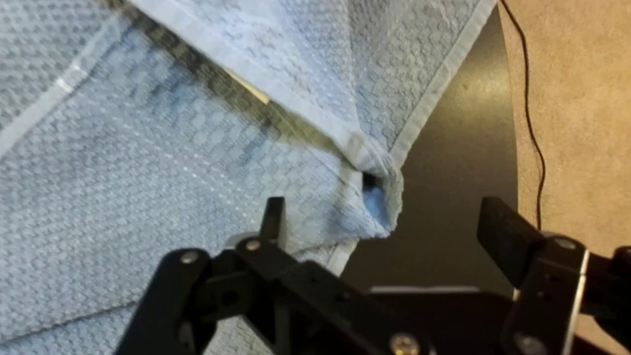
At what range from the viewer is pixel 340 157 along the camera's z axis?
0.203m

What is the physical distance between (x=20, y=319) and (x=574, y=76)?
182.2 cm

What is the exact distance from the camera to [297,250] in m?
0.210

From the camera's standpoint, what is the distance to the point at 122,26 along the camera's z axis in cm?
16.6

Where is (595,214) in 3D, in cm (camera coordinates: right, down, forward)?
(121.9, 15.9, 158.9)

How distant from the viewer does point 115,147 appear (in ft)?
0.567

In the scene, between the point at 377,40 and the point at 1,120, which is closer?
the point at 1,120

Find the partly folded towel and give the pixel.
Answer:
(148, 207)

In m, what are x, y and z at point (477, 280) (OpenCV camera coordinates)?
(0.121, 0.078, 0.275)

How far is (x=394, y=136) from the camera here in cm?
23.2

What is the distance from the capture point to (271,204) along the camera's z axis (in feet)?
0.486

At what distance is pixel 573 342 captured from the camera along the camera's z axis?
0.244ft

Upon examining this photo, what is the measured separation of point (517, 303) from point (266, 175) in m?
0.141

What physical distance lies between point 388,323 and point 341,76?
0.542 feet

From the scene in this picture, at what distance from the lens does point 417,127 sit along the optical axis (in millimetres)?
236

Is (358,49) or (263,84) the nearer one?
(263,84)

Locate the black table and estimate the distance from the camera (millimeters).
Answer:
(454,172), 259 millimeters

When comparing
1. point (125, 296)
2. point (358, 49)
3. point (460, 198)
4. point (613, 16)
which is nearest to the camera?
point (125, 296)

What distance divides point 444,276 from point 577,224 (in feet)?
5.384
